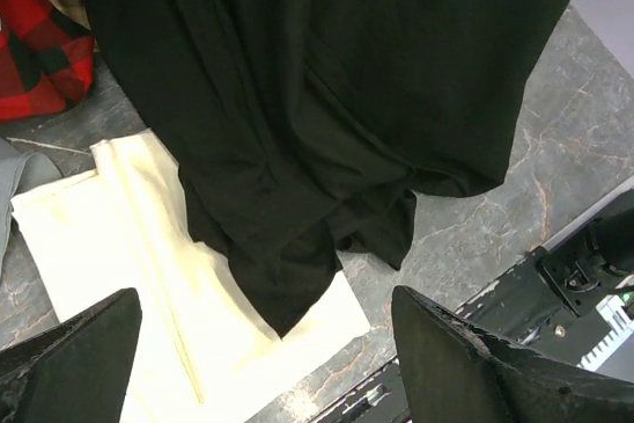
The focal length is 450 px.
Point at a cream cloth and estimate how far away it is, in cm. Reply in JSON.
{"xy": [103, 228], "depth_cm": 35.8}
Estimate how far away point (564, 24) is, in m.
0.630
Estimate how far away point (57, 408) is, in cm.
9.0
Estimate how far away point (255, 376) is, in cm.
35.1
